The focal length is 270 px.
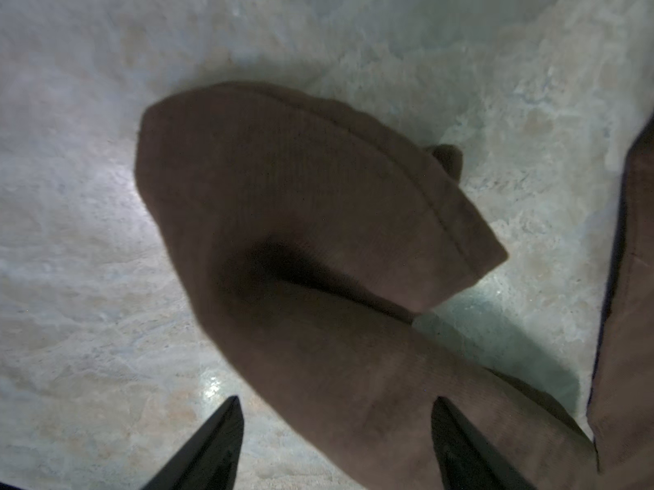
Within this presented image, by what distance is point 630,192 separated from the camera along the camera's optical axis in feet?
0.447

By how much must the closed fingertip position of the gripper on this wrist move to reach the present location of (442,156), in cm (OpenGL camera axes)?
(4.6, 8.8, -2.2)

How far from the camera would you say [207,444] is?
0.069 metres

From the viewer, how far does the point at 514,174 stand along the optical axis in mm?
126

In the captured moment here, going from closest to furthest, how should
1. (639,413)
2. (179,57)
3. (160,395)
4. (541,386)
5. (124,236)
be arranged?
(179,57)
(124,236)
(160,395)
(541,386)
(639,413)

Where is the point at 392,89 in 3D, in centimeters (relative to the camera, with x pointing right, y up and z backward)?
(2.5, 5.4, -10.4)

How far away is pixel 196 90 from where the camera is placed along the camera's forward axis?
0.092 m

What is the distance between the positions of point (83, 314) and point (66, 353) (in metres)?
0.024

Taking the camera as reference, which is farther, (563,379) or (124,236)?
(563,379)

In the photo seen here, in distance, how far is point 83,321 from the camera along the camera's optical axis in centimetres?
12.4

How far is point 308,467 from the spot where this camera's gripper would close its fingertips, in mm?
150

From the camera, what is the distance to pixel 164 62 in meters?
0.091

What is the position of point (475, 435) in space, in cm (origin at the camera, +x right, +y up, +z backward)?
(4.0, -4.8, -7.1)

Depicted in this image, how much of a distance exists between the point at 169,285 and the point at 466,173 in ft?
0.461

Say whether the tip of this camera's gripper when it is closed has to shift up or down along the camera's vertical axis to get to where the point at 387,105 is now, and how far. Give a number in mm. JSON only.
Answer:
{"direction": "up", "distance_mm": 103}

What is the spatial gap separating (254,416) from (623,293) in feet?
0.793

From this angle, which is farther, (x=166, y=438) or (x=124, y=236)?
(x=166, y=438)

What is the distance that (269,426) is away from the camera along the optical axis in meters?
0.174

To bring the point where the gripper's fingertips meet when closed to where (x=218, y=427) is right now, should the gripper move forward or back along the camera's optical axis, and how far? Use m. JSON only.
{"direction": "back", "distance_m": 0.017}

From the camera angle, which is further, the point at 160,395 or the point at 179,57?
the point at 160,395

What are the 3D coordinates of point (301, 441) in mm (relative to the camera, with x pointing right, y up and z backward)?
(-17, -126, -186)

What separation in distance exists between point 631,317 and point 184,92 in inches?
11.29

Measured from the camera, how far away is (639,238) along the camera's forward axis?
145 millimetres

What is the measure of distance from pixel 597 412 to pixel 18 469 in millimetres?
422

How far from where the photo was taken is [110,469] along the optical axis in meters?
0.168

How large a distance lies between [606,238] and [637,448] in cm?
26.9

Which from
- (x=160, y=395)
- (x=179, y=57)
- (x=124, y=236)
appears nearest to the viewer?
(x=179, y=57)
